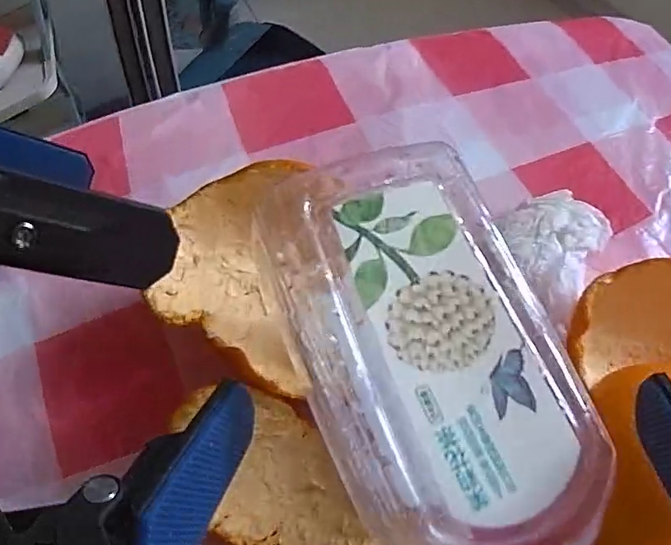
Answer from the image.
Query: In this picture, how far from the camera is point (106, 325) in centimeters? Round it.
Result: 19
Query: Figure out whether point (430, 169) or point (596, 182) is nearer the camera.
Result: point (430, 169)
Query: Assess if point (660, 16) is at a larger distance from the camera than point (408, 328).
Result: Yes.
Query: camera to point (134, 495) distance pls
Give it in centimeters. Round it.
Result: 8
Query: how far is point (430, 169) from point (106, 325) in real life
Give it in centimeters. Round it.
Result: 14
